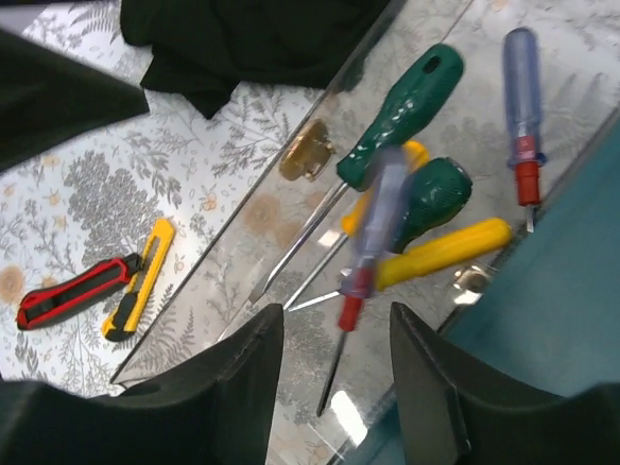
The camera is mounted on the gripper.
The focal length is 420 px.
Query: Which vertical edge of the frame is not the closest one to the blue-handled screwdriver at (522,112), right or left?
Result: left
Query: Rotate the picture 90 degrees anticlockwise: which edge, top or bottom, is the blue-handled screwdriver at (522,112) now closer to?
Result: top
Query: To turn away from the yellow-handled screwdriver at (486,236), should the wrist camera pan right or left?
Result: left
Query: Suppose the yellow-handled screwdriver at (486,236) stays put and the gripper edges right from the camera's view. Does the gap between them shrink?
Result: yes
